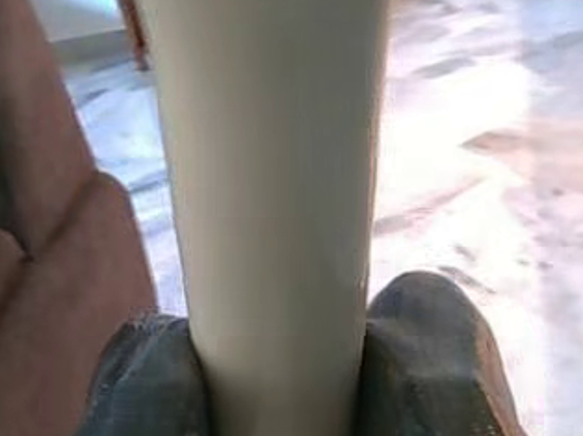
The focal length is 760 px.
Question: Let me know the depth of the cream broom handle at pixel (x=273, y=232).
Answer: ~0.073m

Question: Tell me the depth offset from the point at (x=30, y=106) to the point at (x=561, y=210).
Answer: ~0.568m

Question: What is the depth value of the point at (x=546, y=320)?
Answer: ~1.134m

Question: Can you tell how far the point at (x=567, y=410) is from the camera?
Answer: ~0.986m

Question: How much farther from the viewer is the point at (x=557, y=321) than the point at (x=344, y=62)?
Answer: ~1.060m

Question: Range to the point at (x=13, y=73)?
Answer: ~0.769m

